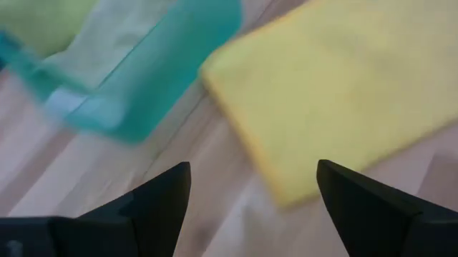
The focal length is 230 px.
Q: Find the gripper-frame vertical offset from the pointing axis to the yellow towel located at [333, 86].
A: 2.8 cm up.
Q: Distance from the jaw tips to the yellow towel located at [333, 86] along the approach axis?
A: 7.8 cm.
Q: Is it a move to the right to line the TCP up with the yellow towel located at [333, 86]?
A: Yes.
